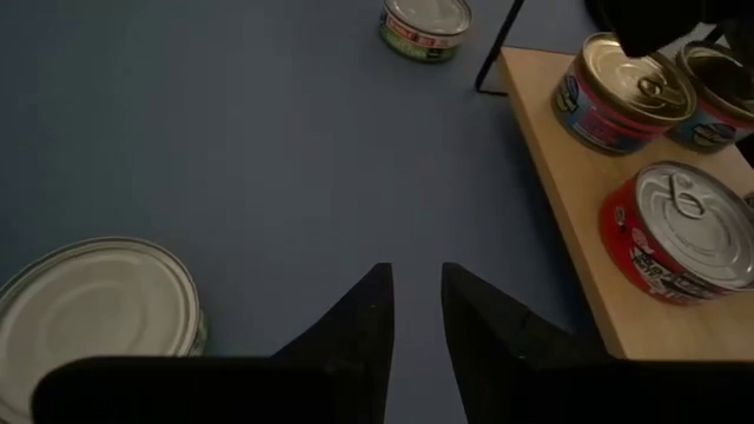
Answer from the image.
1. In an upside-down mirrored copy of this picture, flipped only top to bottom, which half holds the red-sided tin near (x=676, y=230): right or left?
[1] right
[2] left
[1]
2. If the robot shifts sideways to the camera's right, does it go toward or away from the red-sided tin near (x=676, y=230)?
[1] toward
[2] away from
[1]
